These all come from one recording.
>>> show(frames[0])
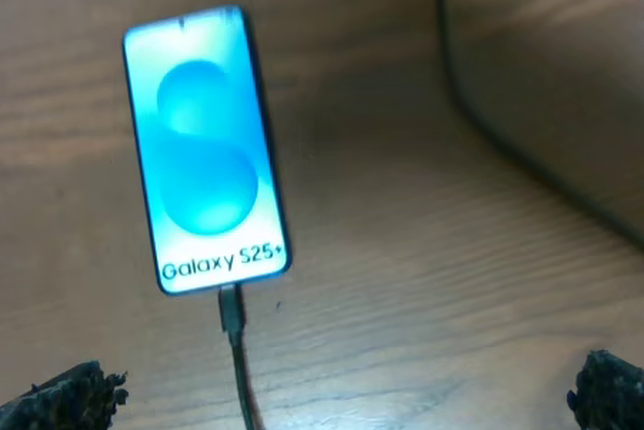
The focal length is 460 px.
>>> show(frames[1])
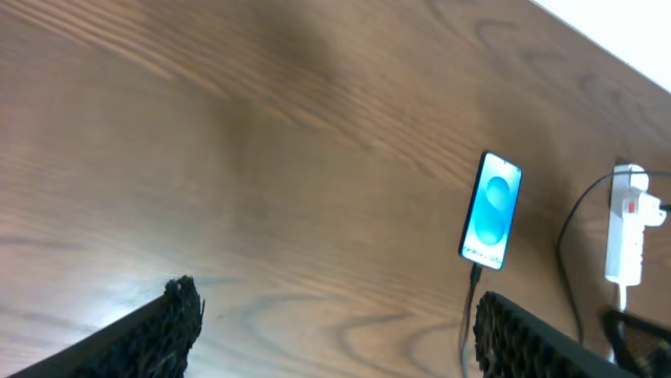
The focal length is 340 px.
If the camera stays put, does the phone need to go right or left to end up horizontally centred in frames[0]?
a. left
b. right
b
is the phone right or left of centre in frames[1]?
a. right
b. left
a
